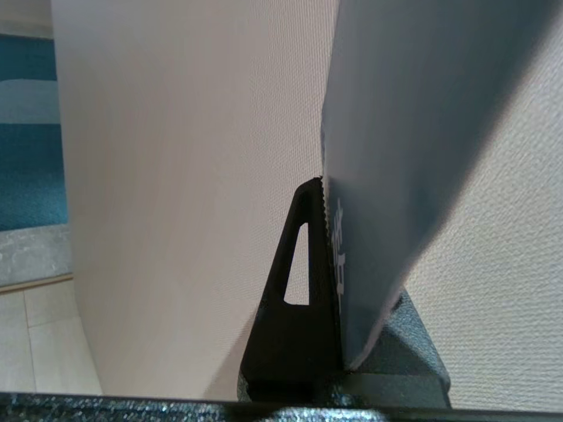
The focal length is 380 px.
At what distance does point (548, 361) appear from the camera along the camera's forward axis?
0.11 metres

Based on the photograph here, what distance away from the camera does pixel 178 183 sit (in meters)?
0.31

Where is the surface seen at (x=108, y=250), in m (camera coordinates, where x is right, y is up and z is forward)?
(-0.262, -0.060, 0.573)

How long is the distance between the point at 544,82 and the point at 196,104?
21.2cm

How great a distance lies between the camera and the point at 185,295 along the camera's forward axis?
0.34 metres

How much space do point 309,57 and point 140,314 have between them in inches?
16.44

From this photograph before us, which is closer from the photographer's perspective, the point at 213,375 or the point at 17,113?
the point at 213,375

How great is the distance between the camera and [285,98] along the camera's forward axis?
0.18 m

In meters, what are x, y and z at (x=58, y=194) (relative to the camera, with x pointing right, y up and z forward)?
(-0.810, 0.061, 1.382)

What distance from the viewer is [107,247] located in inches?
22.68

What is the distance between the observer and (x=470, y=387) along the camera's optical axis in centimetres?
12.7

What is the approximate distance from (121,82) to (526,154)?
0.39 meters

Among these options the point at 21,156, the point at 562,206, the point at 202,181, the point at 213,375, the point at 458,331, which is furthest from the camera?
the point at 21,156

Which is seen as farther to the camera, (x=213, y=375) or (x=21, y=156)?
(x=21, y=156)

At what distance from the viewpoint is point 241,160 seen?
0.22 metres

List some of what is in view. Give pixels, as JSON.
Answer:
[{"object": "sign", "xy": [392, 147]}]

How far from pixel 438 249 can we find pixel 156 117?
0.892ft

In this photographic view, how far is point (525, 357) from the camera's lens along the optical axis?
111mm
